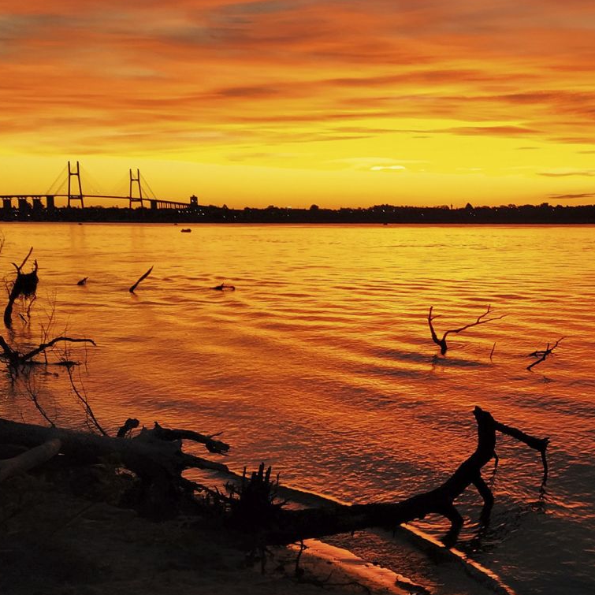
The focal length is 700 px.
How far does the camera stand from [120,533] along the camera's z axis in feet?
21.6

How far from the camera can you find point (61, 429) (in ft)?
25.1

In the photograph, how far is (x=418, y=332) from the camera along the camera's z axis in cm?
2458

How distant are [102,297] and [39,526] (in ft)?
101

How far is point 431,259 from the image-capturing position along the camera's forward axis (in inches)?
3006

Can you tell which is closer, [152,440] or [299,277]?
[152,440]

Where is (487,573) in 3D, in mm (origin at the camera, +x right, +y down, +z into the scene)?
(1987, 2886, 7325)

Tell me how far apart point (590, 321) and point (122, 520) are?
24.2 m

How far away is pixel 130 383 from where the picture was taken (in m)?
15.8

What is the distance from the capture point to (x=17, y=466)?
250 inches

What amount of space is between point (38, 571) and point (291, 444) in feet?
20.5

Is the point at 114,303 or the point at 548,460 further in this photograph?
the point at 114,303

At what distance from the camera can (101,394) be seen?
14529 millimetres

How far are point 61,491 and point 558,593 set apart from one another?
5.19 metres

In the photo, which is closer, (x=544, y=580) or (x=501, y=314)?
(x=544, y=580)

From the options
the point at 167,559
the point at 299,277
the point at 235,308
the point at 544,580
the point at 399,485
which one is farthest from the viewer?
the point at 299,277

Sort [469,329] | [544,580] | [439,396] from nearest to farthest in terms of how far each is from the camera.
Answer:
[544,580]
[439,396]
[469,329]

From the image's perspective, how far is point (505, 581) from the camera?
7.23 metres

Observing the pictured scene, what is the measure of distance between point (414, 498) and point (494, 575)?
1.43 metres

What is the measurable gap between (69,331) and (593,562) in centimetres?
1987

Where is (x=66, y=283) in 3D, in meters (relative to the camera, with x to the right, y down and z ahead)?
(-14.39, -0.88, 44.06)

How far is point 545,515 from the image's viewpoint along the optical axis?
8983mm

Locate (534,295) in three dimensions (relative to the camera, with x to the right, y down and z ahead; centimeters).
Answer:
(1273, -12, 3770)
